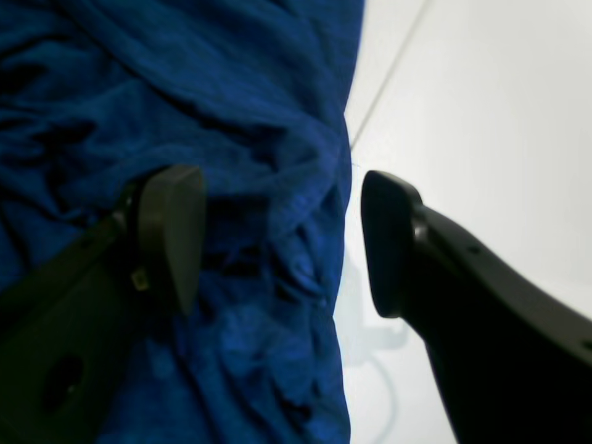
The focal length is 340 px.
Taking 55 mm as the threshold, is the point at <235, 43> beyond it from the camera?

Yes.

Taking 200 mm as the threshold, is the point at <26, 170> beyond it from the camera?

No.

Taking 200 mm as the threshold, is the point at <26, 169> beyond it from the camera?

No.

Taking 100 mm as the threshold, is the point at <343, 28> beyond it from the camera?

Yes.

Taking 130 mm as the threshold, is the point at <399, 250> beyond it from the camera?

No.

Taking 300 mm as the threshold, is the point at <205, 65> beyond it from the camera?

No.

